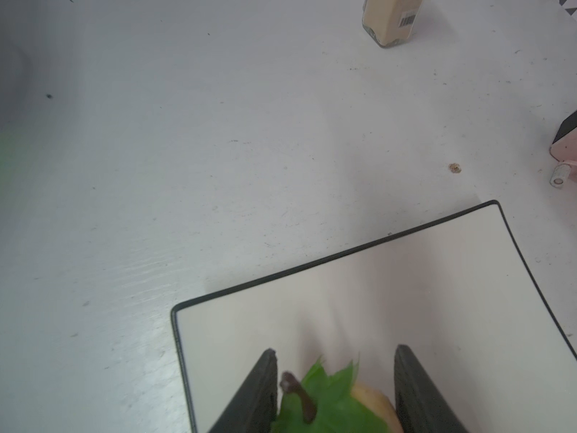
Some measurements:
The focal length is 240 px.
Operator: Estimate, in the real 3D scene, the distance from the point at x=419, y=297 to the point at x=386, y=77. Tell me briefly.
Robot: From the point at x=419, y=297 to the point at x=386, y=77 it is 20.7 cm.
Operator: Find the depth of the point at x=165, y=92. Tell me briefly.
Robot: The depth of the point at x=165, y=92 is 20.7 cm.
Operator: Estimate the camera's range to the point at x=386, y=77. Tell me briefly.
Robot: The range from the camera to the point at x=386, y=77 is 24.2 cm.
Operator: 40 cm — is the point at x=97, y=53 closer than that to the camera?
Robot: Yes
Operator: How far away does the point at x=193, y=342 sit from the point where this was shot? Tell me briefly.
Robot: Along the camera's viewing axis, the point at x=193, y=342 is 13.8 cm out.
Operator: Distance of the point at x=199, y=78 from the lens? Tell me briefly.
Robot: The distance from the camera to the point at x=199, y=78 is 21.6 cm.
